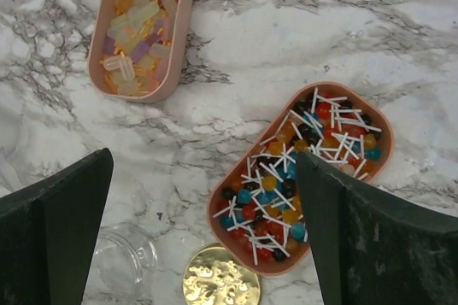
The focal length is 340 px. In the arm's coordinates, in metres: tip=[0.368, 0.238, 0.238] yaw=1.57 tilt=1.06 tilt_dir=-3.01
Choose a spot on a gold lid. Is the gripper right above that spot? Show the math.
Gold lid: at (220, 288)
Where the gripper would land: (256, 168)
Gap right in the picture ≈ -0.043 m
Gap up in the picture ≈ -0.122 m
Picture right, in the arm's axes = (cos(yaw), sin(yaw)) = (cos(1.57), sin(1.57)) = (0.001, 1.000)
Picture up, in the arm's axes = (-sin(yaw), cos(yaw)) = (-1.000, 0.001)
Move = gap right × picture right + gap up × picture up = -0.043 × (0.001, 1.000) + (-0.122) × (-1.000, 0.001) = (0.122, -0.043) m
New position = tip + move = (0.368, 0.238) + (0.122, -0.043) = (0.490, 0.195) m
Distance to move = √(0.122² + (-0.043)²) = 0.129 m
Lined up (within 0.02 m)? 0.129 ≥ 0.02, so no
